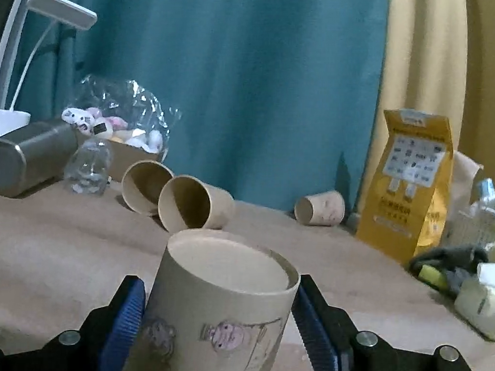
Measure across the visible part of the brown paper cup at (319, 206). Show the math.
Physical size ≈ 5.8 cm
Endpoints: (319, 194), (319, 224)
Apparent size = 224 - 194 = 30 px
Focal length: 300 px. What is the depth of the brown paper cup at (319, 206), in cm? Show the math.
Distance = focal length * physical size / apparent size = 300 * 5.8 / 30 = 58.0 cm
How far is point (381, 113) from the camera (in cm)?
58.7
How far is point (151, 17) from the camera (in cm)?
51.9
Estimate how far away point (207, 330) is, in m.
0.091
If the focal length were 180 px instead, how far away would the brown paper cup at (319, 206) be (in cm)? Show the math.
Distance = focal length * physical size / apparent size = 180 * 5.8 / 30 = 34.8 cm
